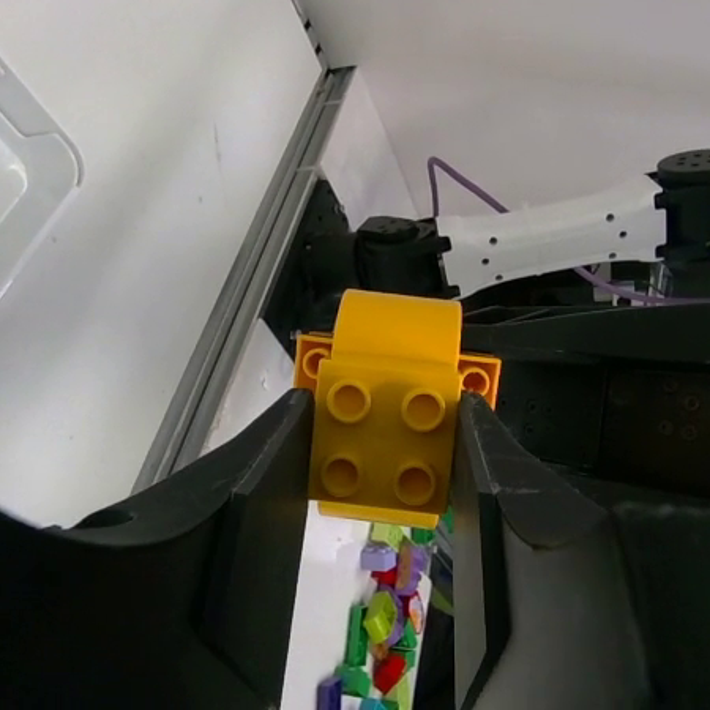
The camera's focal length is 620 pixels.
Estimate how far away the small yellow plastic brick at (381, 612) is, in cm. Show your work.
Actual span ≈ 5.6 cm
Edge pixels: (373, 643), (387, 594)
Span in the image = √((387 − 373)² + (643 − 594)²) = 51 px
Distance from the camera = focal length × actual span ÷ span in the image = 620 × 5.6 ÷ 51 = 68.1 cm
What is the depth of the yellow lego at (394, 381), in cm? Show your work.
Actual span ≈ 5.4 cm
Edge pixels: (378, 522), (405, 298)
Span in the image = √((405 − 378)² + (522 − 298)²) = 226 px
Distance from the camera = focal length × actual span ÷ span in the image = 620 × 5.4 ÷ 226 = 14.8 cm
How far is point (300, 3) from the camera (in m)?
0.686
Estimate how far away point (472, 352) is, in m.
0.215
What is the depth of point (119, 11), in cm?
40.9
